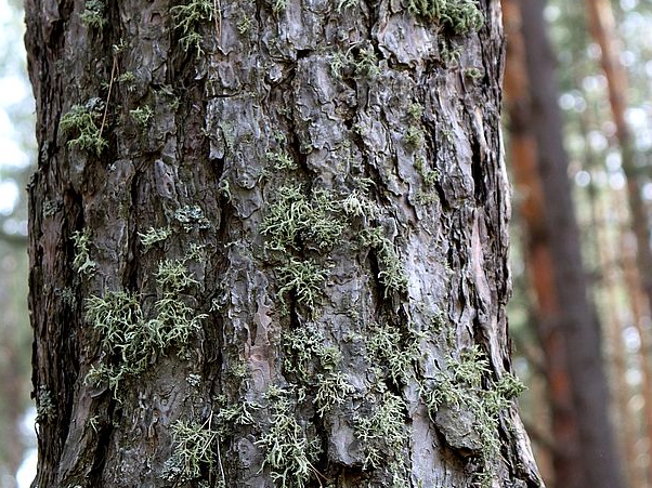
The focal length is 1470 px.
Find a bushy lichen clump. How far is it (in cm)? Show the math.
Location: (471, 399)
Endpoints: (450, 355), (498, 453)
Size in the image = √((498 - 450)² + (453 - 355)²) = 109 px
True size ≈ 5.8 cm
Distance = focal length × true size / size in the image = 1470 × 5.8 / 109 = 78.2 cm
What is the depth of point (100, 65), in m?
0.826
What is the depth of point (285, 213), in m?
0.772
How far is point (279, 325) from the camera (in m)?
0.759
